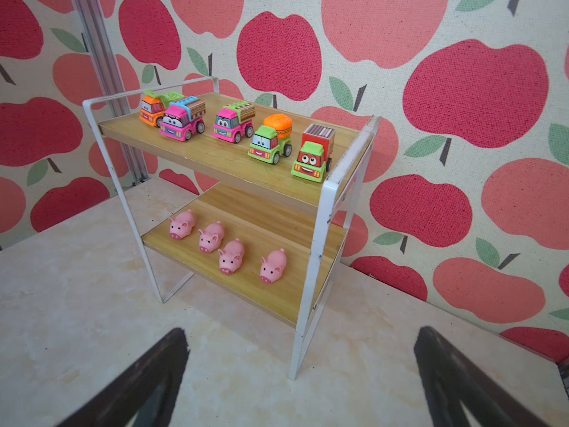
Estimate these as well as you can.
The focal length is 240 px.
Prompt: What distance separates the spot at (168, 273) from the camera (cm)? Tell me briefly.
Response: 55.0 cm, roughly.

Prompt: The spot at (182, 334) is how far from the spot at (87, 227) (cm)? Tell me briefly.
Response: The distance is about 70.8 cm.

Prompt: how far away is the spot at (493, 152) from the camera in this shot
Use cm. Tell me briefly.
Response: The spot at (493, 152) sits about 35.5 cm away.

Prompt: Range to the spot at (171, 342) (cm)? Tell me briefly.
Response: Close to 8.9 cm.

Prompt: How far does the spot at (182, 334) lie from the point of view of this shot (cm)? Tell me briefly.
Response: Depth: 9.7 cm.

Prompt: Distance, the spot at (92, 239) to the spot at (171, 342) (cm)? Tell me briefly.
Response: Somewhere around 66.9 cm.

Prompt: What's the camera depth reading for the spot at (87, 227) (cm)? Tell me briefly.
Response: It's roughly 64.0 cm from the lens.

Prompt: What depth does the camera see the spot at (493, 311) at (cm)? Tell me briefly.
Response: 47.6 cm or so.

